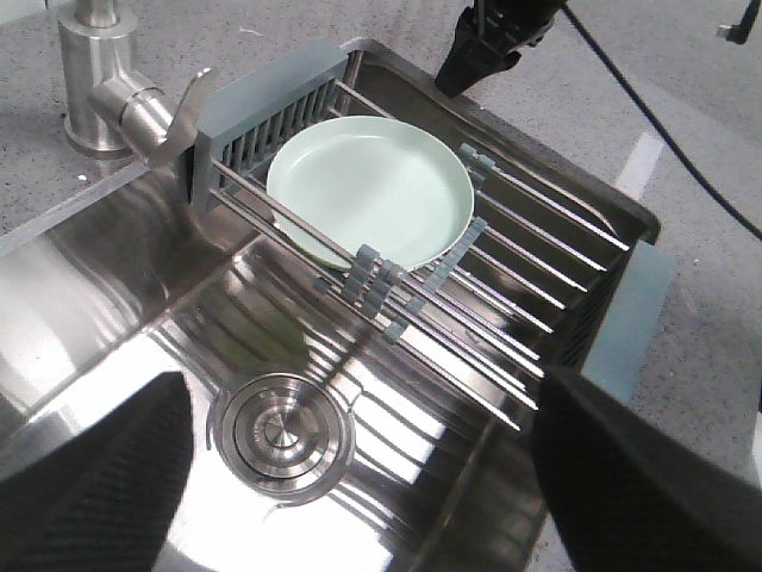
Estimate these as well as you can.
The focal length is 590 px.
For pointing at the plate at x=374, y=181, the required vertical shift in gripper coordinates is down.
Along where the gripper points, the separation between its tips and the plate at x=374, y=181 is 44.2 cm.
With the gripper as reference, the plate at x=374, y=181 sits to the right.
